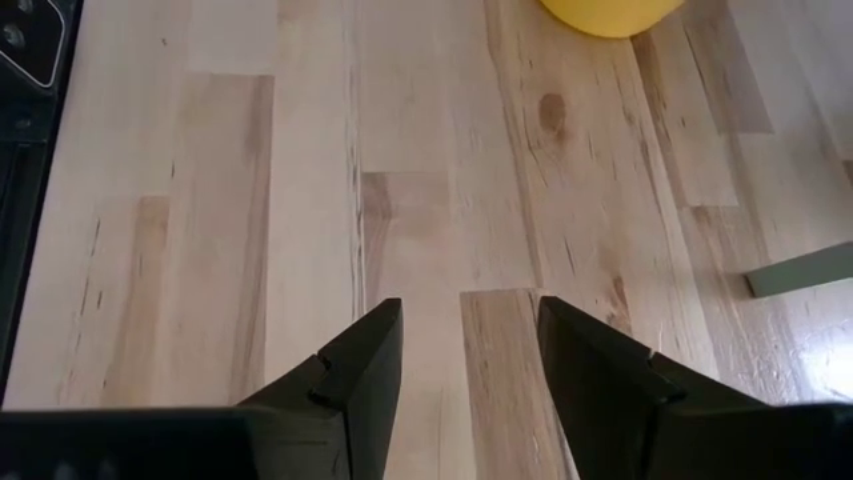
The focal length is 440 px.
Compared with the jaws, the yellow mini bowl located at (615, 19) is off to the right.
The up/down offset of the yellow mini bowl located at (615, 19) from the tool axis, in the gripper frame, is 3.5 in up.
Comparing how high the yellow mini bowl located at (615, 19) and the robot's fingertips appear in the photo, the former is higher.
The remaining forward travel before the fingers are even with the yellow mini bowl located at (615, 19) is 7.5 in.
